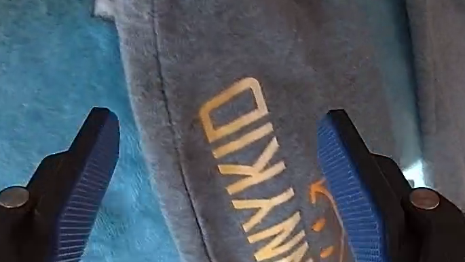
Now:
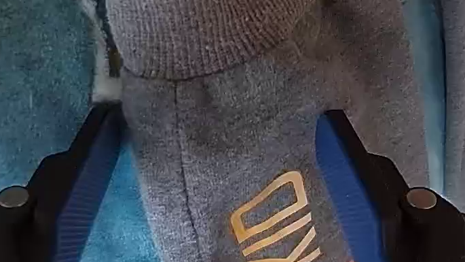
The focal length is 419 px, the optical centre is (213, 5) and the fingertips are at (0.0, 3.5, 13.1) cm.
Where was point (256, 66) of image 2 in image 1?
out of view
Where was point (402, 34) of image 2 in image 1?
out of view
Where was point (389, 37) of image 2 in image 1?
out of view
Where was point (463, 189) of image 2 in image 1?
[439, 151]
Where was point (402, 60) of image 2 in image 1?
[346, 0]
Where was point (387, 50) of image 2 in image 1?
out of view
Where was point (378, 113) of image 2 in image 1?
[330, 49]
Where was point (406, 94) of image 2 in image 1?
[354, 32]
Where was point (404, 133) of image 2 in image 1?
[359, 71]
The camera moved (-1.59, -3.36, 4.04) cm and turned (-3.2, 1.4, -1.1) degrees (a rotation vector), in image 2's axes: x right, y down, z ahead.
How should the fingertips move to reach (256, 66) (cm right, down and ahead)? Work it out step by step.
In image 1: out of view, so can't triangulate
Estimated depth ≈ 10.5 cm
Right of the camera = (x − centre x) × depth / focal length = (256 − 213) × 10.5 / 419 = 1.1 cm
Down from the camera = (y − centre y) × depth / focal length = (66 − 5) × 10.5 / 419 = 1.5 cm
Offset = (right, down, depth) − fingertips = (1.1, 1.5, 10.5) − (0.0, 3.5, 13.1) = (1.1, -2.0, -2.6) cm
Would the fingertips close on that exact spot? no
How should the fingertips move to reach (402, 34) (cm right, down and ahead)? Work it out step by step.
In image 1: out of view, so can't triangulate
Estimated depth ≈ 14.4 cm
Right of the camera ≈ 7.0 cm
Down from the camera ≈ 1.1 cm
Offset = (right, down, depth) − fingertips = (7.0, 1.1, 14.4) − (0.0, 3.5, 13.1) = (7.0, -2.4, 1.3) cm
Would the fingertips close on that exact spot? no
